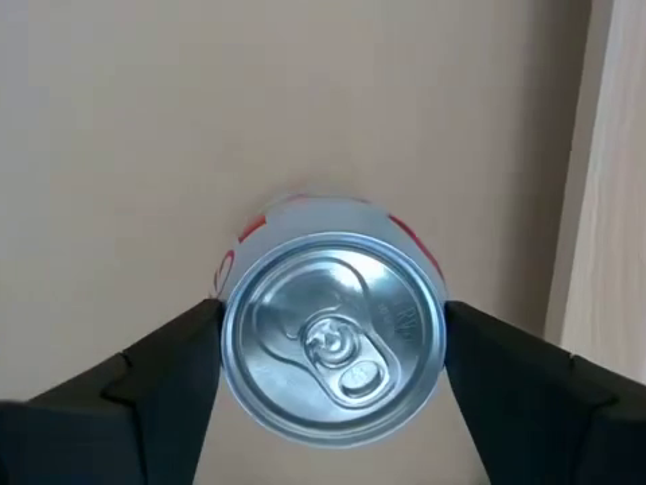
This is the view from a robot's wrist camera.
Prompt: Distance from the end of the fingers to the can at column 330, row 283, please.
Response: roughly 1.4 cm

